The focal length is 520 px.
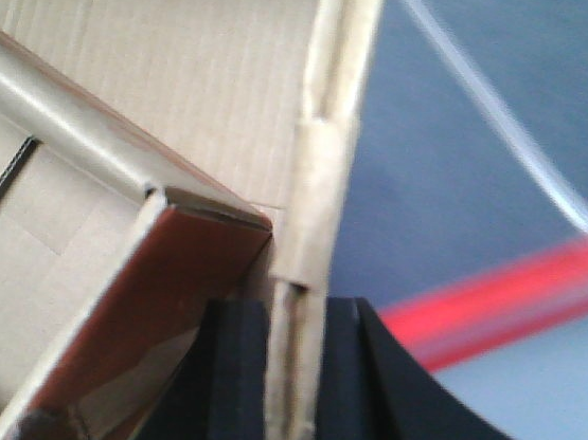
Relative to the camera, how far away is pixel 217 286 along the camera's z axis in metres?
0.160

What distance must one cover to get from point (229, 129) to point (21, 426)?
0.585 feet

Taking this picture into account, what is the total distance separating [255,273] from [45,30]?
19.9 cm

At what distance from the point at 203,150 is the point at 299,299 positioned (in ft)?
0.594

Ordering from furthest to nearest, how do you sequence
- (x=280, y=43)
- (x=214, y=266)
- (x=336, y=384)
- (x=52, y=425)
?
(x=280, y=43) > (x=214, y=266) > (x=52, y=425) > (x=336, y=384)

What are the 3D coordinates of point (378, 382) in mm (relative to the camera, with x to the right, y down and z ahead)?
(13, 25, 82)

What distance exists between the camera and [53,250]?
0.871 feet

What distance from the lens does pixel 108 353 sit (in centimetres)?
11.8

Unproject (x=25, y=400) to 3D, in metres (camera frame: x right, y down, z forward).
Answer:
(-0.051, 0.034, 0.101)

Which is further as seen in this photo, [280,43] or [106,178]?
[280,43]

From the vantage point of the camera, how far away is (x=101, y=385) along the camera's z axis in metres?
0.126

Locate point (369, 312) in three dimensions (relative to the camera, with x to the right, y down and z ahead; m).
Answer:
(0.015, 0.018, 0.104)

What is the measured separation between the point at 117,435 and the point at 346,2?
126 mm

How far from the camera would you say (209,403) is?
0.077m

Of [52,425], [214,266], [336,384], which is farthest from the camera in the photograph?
[214,266]

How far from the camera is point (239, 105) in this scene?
0.256m

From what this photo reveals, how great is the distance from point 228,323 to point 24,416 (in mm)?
45

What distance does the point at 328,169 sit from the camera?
92mm

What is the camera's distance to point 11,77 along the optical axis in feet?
0.405

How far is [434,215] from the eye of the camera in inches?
22.26

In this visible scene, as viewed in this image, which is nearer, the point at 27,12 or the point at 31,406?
the point at 31,406
